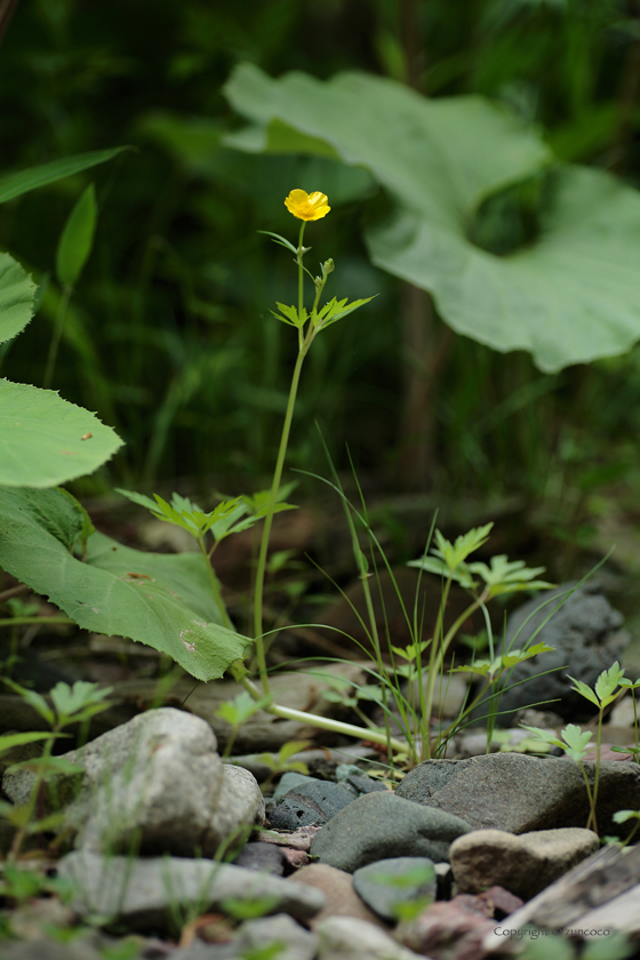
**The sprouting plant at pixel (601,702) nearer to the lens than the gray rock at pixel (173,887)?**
no

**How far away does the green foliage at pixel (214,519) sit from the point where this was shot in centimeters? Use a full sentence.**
The camera sees the green foliage at pixel (214,519) at a depth of 46.6 cm.

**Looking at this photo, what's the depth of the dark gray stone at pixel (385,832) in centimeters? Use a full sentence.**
The dark gray stone at pixel (385,832) sits 40.4 cm from the camera.

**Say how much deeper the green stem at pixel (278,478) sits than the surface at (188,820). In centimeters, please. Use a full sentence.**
Relative to the surface at (188,820), the green stem at pixel (278,478) is further back by 10.1 cm.

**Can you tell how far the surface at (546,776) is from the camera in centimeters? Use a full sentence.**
The photo places the surface at (546,776) at a depth of 43.7 cm.

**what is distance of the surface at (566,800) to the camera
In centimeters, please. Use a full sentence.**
From the lens, the surface at (566,800) is about 43.3 cm away.

